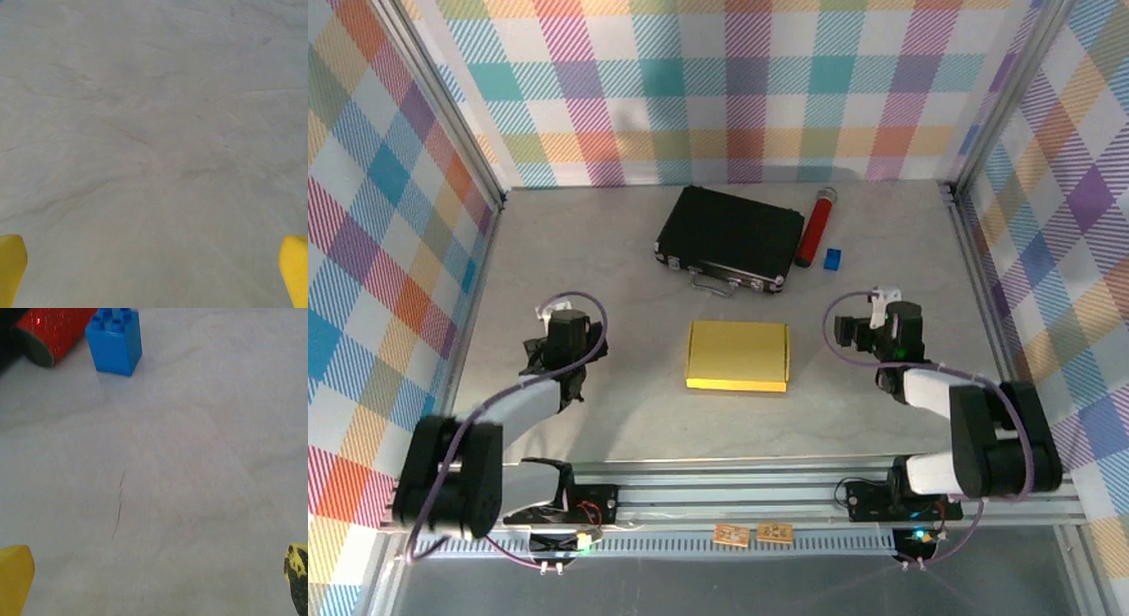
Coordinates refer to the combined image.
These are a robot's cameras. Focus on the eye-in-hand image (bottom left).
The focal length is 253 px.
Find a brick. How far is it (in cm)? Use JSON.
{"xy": [115, 340], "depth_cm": 18.3}
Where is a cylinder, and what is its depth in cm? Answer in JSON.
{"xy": [57, 330], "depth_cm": 20.1}
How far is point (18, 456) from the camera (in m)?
0.176
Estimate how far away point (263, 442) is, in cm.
17.4
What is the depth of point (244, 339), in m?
0.230
